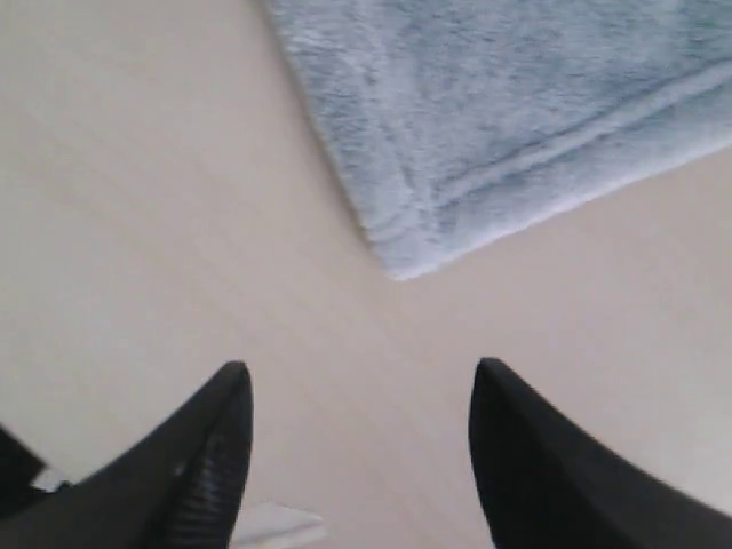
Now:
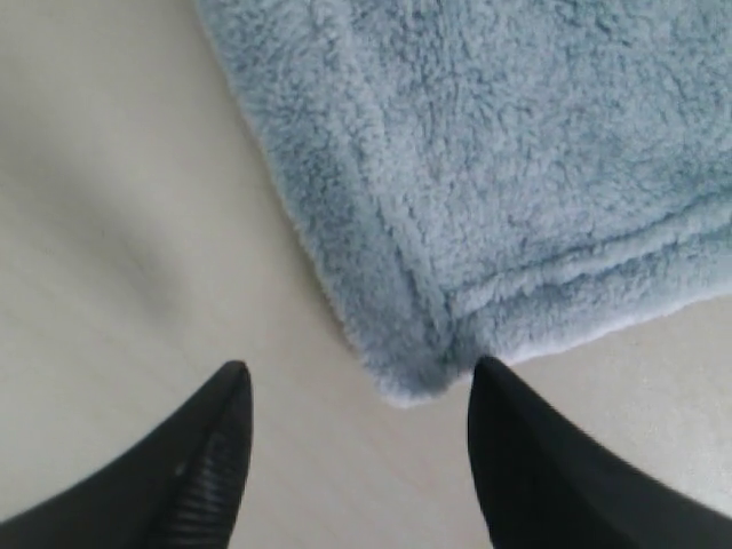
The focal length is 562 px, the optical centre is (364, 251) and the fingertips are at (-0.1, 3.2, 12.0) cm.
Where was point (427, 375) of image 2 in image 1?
[420, 253]
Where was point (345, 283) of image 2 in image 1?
[359, 177]
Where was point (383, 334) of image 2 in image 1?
[386, 219]
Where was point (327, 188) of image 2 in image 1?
[346, 105]
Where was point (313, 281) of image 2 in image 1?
[334, 179]
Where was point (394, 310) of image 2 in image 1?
[394, 199]
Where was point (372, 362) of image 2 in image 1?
[378, 244]
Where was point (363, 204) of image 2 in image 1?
[372, 117]
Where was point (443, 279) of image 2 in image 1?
[431, 175]
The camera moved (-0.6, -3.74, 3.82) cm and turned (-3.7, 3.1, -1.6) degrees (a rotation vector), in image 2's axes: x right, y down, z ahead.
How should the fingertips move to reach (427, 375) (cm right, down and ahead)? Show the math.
Match in image 1: (420, 253)
Lens distortion: small
Without the rotation = (420, 253) rotated by (3.7, -3.1, 1.6) degrees = (390, 218)
Disparity in y = 218 − 375 = -157 px
Pixels from centre = 218 − 251 = -33 px
Depth = (focal length × move down − pixels from centre × move ahead) / disparity = (562 × (-3.74) − (-33) × 3.82) / (-157) = (-2101.88 − (-126.06)) / (-157) = -1975.82 / (-157) = 12.6 cm
Right of the camera = (x − centre x) × depth / focal length = (427 − 364) × 12.6 / 562 = 1.4 cm
Down from the camera = (y − centre y) × depth / focal length = (375 − 251) × 12.6 / 562 = 2.8 cm
Offset = (right, down, depth) − fingertips = (1.4, 2.8, 12.6) − (-0.1, 3.2, 12.0) = (1.5, -0.4, 0.6) cm
If I closed now, would that point be between the fingertips? maybe
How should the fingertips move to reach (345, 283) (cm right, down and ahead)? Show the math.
Match in image 1: (359, 177)
Lens distortion: small
Without the rotation = (359, 177) rotated by (3.7, -3.1, 1.6) degrees = (331, 139)
Disparity in y = 139 − 283 = -144 px
Pixels from centre = 139 − 251 = -112 px
Depth = (focal length × move down − pixels from centre × move ahead) / disparity = (562 × (-3.74) − (-112) × 3.82) / (-144) = (-2101.88 − (-427.84)) / (-144) = -1674.04 / (-144) = 11.6 cm
Right of the camera = (x − centre x) × depth / focal length = (345 − 364) × 11.6 / 562 = -0.4 cm
Down from the camera = (y − centre y) × depth / focal length = (283 − 251) × 11.6 / 562 = 0.7 cm
Offset = (right, down, depth) − fingertips = (-0.4, 0.7, 11.6) − (-0.1, 3.2, 12.0) = (-0.3, -2.5, -0.4) cm
If I closed now, would that point be between the fingertips? no
